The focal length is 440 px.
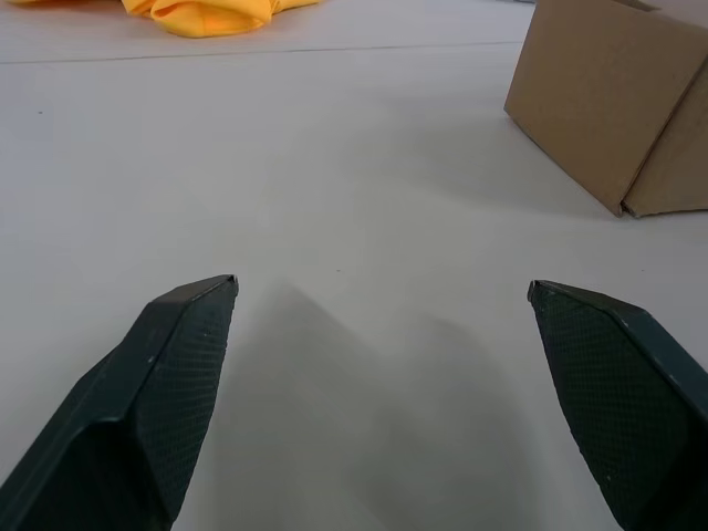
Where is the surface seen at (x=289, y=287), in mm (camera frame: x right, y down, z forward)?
(-17, 6, 119)

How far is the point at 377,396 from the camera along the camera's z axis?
0.096m

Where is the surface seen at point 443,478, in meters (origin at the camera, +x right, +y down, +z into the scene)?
(0.017, 0.041, 0.084)

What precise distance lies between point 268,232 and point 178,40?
209 millimetres

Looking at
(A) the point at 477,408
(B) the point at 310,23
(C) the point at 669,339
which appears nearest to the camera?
(C) the point at 669,339

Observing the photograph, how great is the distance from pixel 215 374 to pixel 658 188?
0.154 metres

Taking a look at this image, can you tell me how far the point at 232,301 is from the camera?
10.4 centimetres

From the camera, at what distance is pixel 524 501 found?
0.079 m

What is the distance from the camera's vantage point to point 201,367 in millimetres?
79

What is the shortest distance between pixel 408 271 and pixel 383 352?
0.098 ft

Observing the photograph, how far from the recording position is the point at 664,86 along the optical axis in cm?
13.3

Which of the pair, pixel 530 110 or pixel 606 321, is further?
pixel 530 110

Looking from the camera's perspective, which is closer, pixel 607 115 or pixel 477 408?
pixel 477 408

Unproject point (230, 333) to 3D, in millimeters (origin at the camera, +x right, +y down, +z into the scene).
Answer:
(-30, 16, 105)

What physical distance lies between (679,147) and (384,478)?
13.7 centimetres

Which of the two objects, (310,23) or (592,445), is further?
(310,23)

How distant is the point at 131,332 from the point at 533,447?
0.077 metres

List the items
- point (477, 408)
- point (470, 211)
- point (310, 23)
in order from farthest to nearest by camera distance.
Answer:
point (310, 23), point (470, 211), point (477, 408)

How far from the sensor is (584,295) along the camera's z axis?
0.083m

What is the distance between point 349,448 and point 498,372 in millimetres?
38

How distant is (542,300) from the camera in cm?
9.8

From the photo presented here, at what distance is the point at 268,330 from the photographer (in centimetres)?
10.7

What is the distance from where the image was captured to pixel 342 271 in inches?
4.92
